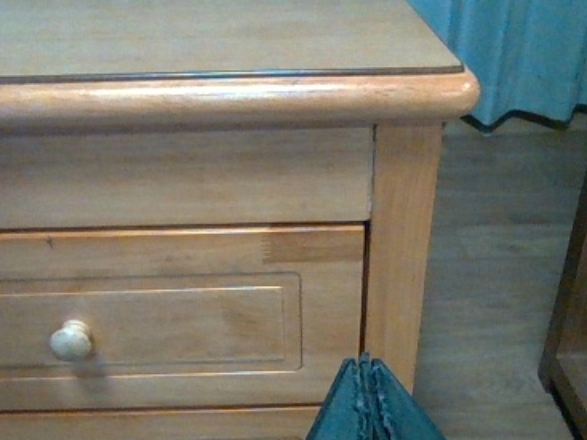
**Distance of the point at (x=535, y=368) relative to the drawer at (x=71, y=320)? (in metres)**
0.650 m

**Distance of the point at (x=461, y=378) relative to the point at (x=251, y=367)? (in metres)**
0.482 m

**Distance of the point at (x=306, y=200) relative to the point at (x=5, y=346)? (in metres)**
0.221 m

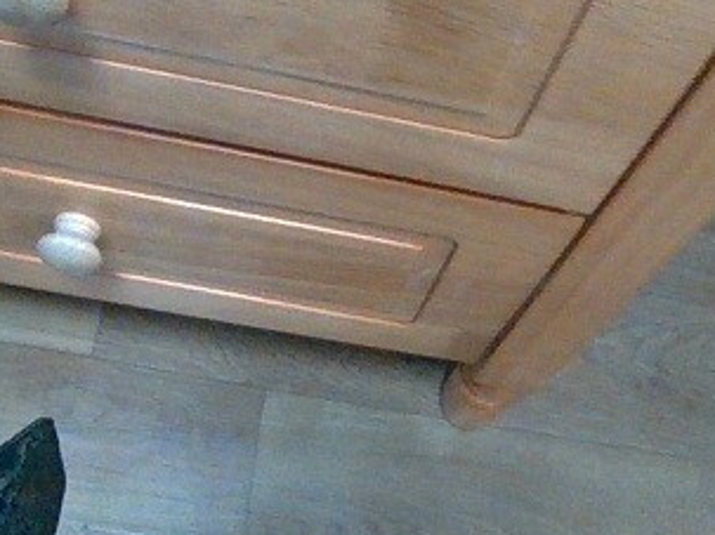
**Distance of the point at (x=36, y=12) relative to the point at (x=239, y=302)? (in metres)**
0.206 m

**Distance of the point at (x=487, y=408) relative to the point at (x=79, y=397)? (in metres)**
0.227 m

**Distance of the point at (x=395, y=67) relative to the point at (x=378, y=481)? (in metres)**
0.320 m

